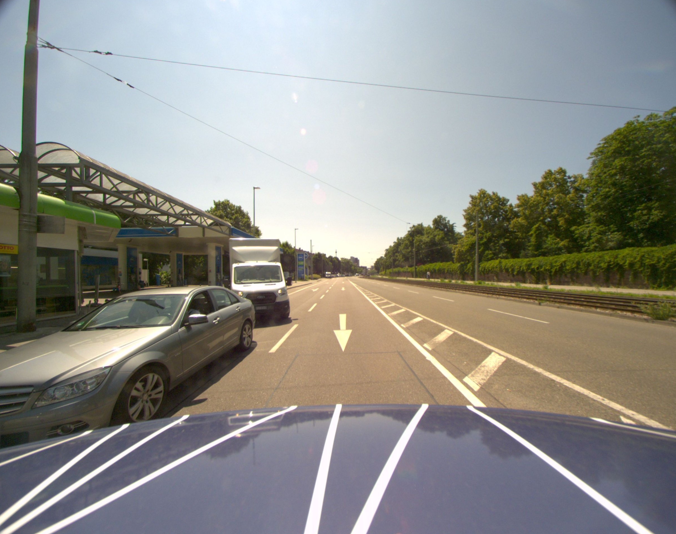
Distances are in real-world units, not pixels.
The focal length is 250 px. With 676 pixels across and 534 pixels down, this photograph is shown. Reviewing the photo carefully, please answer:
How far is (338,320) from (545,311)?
8624mm

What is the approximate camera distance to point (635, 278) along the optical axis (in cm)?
1838

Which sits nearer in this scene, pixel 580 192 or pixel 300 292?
pixel 300 292

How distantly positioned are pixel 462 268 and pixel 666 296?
29328mm

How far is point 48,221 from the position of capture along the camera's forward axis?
7.34m

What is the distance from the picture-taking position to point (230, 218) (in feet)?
162

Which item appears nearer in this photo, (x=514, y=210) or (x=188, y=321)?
(x=188, y=321)

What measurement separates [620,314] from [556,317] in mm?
2836

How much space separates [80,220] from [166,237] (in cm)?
1382

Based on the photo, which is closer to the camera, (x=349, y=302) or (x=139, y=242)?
(x=349, y=302)

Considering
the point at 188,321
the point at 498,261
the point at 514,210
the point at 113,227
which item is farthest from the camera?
the point at 514,210

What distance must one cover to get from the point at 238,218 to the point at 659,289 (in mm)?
52110

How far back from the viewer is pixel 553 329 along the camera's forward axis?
23.9 feet

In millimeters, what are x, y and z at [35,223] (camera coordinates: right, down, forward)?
(-8512, -1196, 7280)

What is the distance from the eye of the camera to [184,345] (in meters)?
3.41

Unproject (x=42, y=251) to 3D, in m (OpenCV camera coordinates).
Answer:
(-9.65, -0.49, 8.41)

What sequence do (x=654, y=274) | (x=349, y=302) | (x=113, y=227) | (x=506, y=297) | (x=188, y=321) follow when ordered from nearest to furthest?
(x=188, y=321) → (x=113, y=227) → (x=349, y=302) → (x=506, y=297) → (x=654, y=274)

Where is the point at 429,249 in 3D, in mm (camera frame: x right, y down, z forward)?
(24282, -4380, 67532)

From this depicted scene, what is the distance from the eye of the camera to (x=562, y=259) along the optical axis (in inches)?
959

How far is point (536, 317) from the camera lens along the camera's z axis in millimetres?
9033

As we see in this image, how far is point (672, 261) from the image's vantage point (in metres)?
16.2

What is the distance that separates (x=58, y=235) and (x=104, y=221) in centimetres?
239

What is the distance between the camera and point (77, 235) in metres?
10.1
